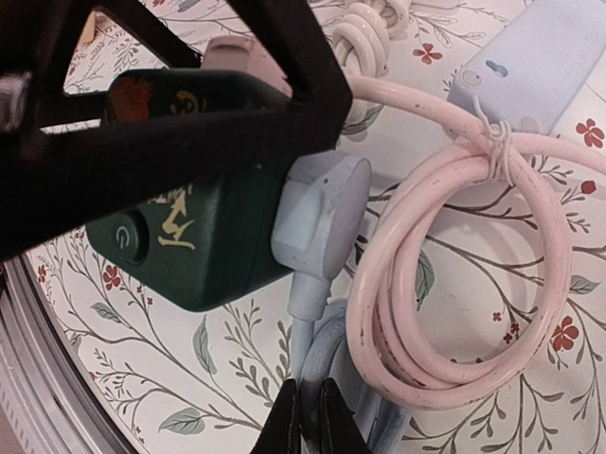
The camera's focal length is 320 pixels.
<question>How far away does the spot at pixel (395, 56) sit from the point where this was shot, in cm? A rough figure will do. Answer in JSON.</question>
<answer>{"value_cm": 15}</answer>
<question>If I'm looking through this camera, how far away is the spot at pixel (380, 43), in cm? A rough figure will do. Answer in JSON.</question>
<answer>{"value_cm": 12}</answer>
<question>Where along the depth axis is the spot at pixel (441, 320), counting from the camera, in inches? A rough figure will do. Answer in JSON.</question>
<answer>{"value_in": 5}</answer>
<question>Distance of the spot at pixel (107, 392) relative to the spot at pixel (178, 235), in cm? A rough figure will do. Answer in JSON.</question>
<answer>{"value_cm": 16}</answer>
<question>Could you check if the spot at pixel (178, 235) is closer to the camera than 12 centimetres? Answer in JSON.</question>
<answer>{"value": true}</answer>
